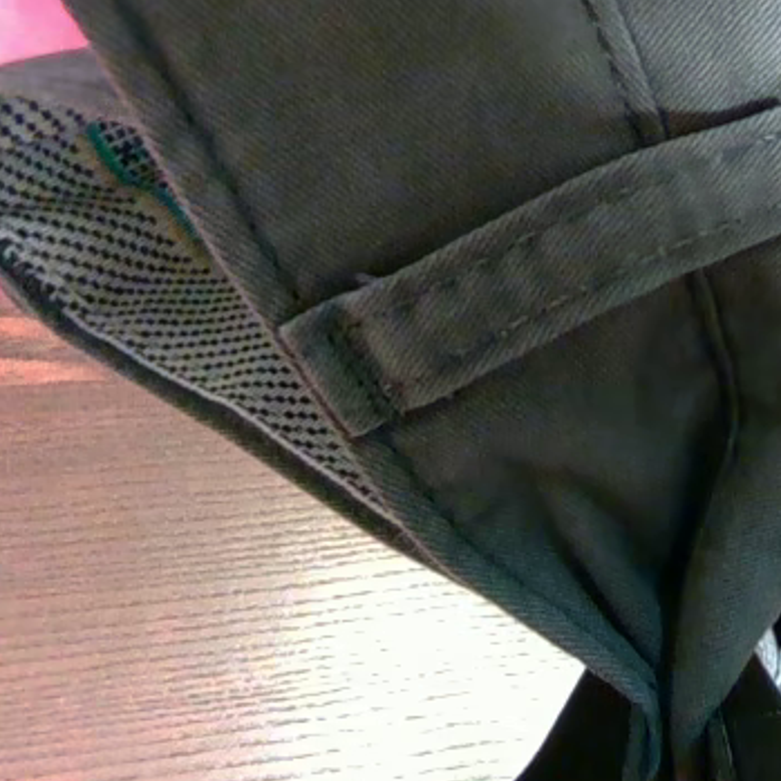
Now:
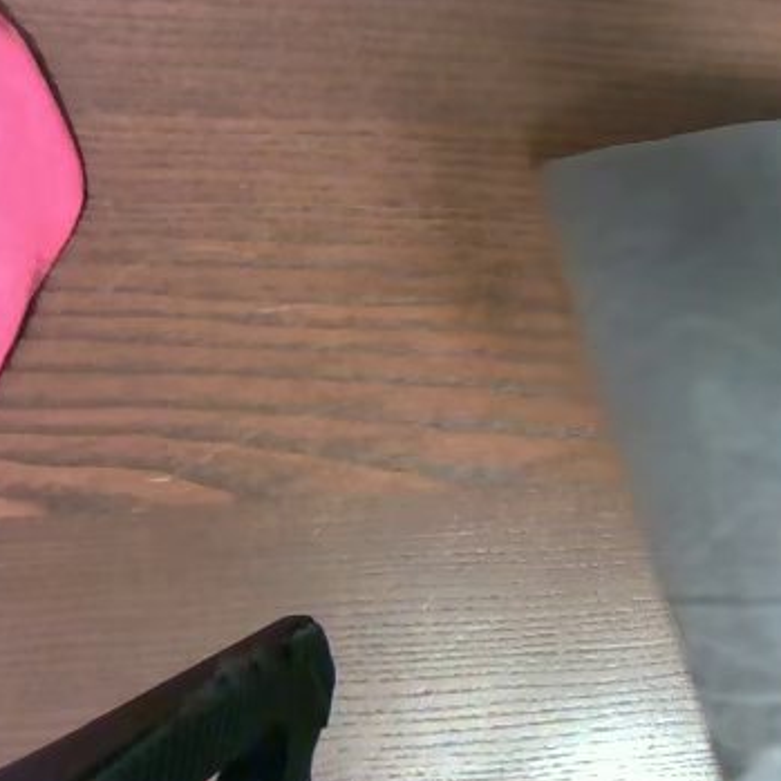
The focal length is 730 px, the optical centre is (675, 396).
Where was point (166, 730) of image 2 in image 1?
on the gripper
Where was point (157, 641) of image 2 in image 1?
[240, 514]
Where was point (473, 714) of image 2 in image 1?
hidden
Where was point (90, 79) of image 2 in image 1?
out of view
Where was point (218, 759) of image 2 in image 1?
on the gripper
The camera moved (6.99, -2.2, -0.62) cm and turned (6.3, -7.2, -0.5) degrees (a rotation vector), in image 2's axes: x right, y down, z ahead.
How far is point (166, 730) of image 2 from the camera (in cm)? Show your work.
Same point in image 1: it moves with the camera, so can't triangulate
Estimated depth ≈ 6.5 cm
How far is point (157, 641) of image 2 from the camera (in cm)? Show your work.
Same point in image 1: (240, 514)
Lens distortion: small
With the camera's turn undone = (240, 514) rotated by (-6.3, 7.2, 0.5) degrees = (347, 585)
Shift in x = 347 - 157 = 190 px
Pixels from centre = 347 - 675 = -328 px
Depth = (focal length × move right - pixels from centre × move ahead) / shift = (730 × 6.99 - (-328) × (-0.62)) / 190 = (5102.7 - 203.36) / 190 = 4899.34 / 190 = 25.8 cm
